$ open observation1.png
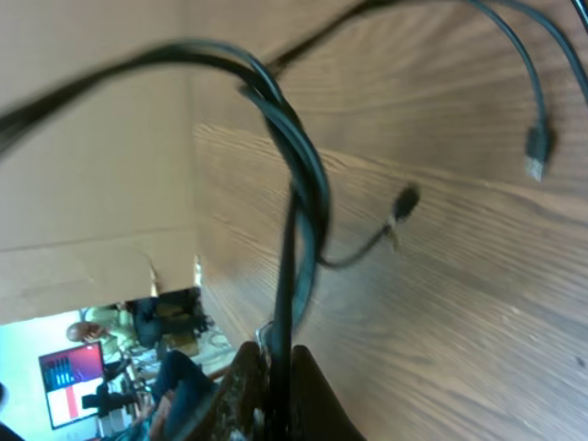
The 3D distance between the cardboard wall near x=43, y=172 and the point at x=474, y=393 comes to 75.7 centimeters.
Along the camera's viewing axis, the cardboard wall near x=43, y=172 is 71.4 centimeters out.
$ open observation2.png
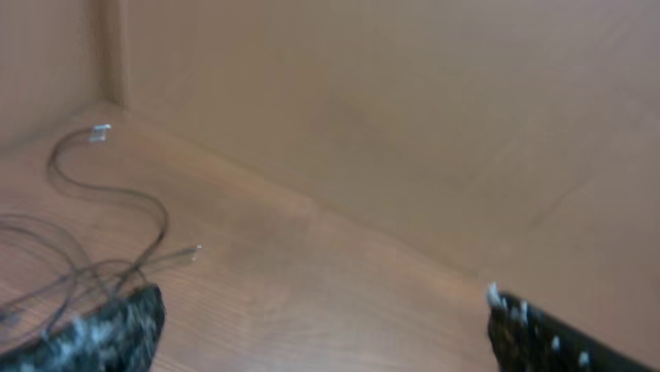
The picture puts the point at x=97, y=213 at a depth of 53.1 centimeters.
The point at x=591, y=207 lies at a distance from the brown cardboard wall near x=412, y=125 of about 33.2 centimeters.
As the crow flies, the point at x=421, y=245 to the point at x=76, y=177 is 65.6 centimeters.
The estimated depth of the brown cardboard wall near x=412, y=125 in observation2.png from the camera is 55.6 centimeters.
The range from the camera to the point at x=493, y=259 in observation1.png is 28.4 centimeters.
